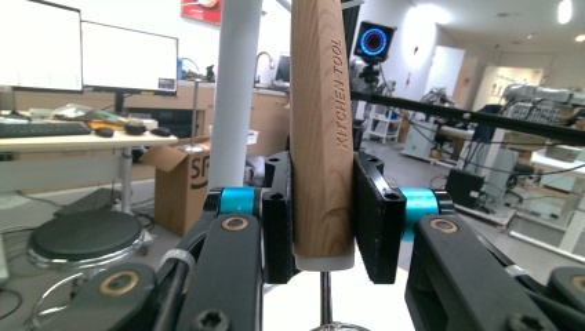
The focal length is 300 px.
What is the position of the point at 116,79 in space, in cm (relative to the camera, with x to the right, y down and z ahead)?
(-86.8, -42.5, 146.6)

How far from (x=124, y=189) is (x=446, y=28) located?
19.479ft

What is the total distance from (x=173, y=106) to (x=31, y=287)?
4.829ft

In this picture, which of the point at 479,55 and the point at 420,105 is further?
the point at 479,55

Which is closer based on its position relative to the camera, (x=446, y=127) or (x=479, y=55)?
(x=446, y=127)

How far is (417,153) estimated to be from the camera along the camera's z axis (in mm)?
4983

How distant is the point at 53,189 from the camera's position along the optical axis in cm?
200.2

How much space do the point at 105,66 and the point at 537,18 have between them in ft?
20.267

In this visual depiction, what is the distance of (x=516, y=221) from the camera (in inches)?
114.96

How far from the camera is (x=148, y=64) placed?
155.4 centimetres

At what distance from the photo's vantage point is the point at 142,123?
145.4cm

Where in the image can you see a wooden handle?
[320,131]

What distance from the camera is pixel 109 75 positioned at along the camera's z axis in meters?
1.438

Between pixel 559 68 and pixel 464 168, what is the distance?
339.9 cm

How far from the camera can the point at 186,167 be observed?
157.6cm

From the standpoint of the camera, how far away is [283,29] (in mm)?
3528

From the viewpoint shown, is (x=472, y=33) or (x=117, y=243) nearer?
(x=117, y=243)

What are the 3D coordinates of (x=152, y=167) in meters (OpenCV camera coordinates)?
(-1.143, 0.017, 2.434)
